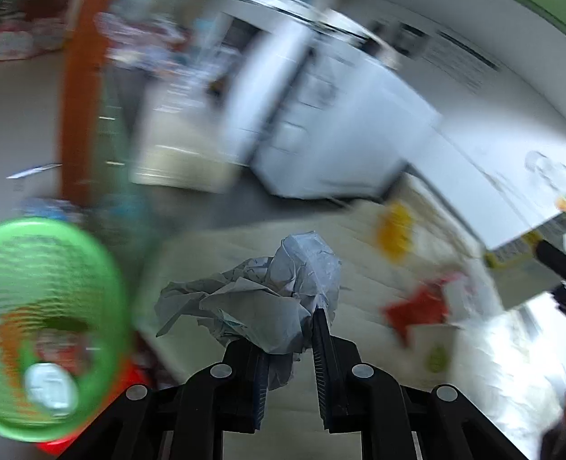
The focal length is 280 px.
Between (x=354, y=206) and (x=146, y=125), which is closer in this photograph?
(x=146, y=125)

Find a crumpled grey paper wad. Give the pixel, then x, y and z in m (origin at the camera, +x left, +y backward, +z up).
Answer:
(263, 298), at (0.008, -0.103, -0.026)

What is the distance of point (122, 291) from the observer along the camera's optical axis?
0.268 meters

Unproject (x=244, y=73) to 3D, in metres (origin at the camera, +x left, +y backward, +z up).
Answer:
(0.052, -0.321, 0.205)

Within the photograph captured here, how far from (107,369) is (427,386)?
356 millimetres

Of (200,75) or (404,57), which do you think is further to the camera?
(404,57)

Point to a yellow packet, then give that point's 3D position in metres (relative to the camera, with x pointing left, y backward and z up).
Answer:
(394, 226), at (-0.191, -0.455, 0.008)

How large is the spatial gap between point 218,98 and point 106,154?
0.364 meters

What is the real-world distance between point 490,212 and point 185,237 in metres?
0.589

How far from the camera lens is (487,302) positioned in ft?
1.369

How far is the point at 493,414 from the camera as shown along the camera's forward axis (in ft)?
0.960

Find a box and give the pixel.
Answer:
[520,249]

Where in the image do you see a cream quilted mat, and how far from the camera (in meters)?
(312,456), 0.174 meters

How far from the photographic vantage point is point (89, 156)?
0.866m

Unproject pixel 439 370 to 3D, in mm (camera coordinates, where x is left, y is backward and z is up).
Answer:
(-185, -260, -163)

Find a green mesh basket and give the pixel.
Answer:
[25,335]

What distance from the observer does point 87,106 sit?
2.446ft

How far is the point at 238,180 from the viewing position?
1.346 feet

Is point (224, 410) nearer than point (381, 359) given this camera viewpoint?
Yes

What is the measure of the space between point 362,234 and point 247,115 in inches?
10.55

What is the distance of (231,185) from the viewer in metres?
0.395

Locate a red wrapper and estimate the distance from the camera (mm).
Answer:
(416,312), 336 mm

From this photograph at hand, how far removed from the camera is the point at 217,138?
1.134ft
